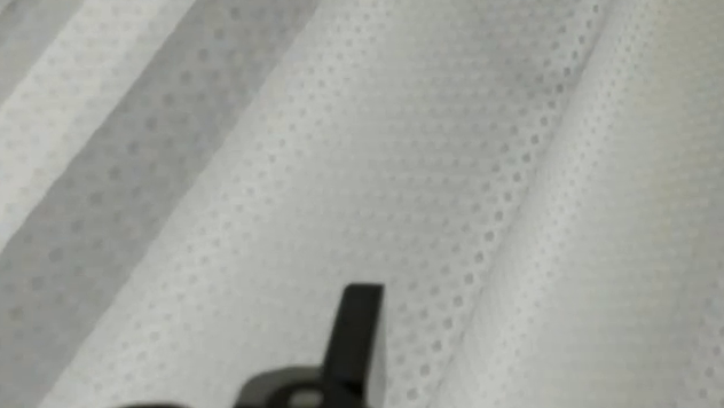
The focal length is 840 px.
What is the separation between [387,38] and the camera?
1.161 ft

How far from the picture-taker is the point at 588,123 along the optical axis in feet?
1.448

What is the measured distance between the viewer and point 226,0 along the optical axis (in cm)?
29.1

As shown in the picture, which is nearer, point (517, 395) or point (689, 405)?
point (689, 405)

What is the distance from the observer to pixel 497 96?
0.331 metres

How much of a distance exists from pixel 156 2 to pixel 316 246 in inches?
3.95

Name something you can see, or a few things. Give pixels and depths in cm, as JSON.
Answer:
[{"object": "shower curtain", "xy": [577, 193], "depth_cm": 42.7}]

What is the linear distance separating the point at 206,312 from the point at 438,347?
0.305ft

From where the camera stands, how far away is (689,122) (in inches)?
15.81

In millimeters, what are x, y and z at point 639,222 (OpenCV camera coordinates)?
(132, 9, 386)

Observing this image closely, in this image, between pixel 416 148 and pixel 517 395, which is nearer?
pixel 416 148

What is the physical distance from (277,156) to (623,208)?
0.172 metres

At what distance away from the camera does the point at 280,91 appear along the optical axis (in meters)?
0.350

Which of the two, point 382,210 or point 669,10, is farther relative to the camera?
point 669,10

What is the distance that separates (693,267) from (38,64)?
260 mm

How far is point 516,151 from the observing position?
0.315m

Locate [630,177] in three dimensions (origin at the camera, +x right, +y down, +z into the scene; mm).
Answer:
(134, -14, 408)

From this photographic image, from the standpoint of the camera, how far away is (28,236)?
0.247 metres
